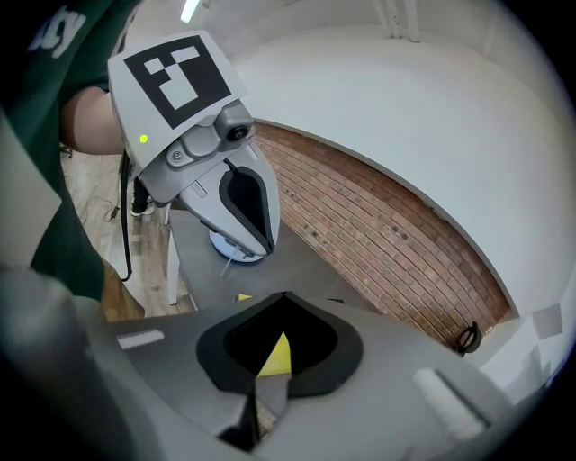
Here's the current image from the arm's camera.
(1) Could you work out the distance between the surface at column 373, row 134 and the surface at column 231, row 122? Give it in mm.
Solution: roughly 908 mm
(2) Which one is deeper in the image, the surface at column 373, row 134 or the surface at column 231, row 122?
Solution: the surface at column 373, row 134
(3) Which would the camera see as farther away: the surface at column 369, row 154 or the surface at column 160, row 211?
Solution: the surface at column 160, row 211
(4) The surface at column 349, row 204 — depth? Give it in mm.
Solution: roughly 842 mm
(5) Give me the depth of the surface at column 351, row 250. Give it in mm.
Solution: roughly 832 mm
